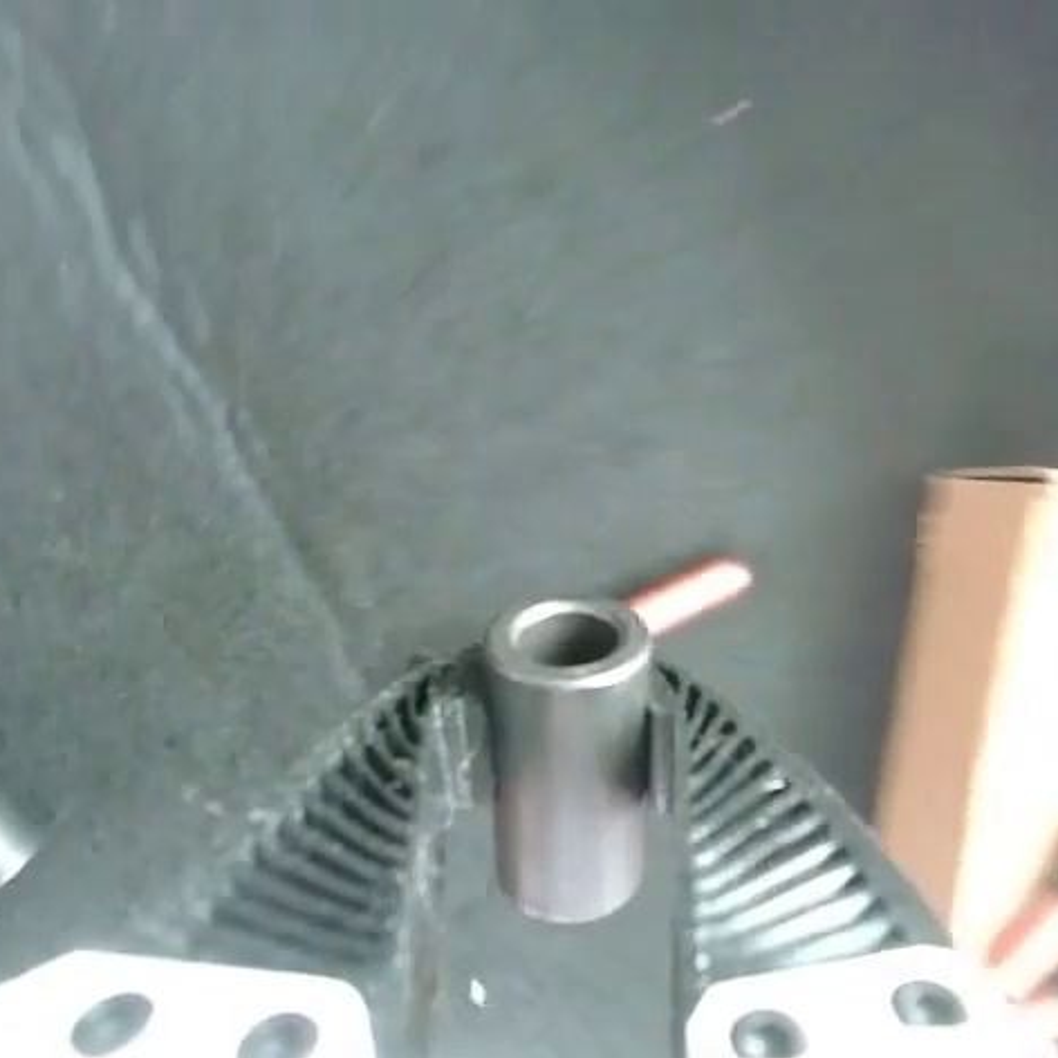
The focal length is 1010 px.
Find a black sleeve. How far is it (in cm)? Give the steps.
Position in the image: (568, 774)
Edge pixels: (569, 601), (569, 922)
Size in pixels = 922 − 601 = 321 px
Real size ≈ 4.2 cm
Distance from the camera = focal length × real size / size in pixels = 1010 × 4.2 / 321 = 13.2 cm
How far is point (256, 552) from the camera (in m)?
0.216
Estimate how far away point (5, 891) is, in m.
0.206
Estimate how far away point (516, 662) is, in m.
0.119
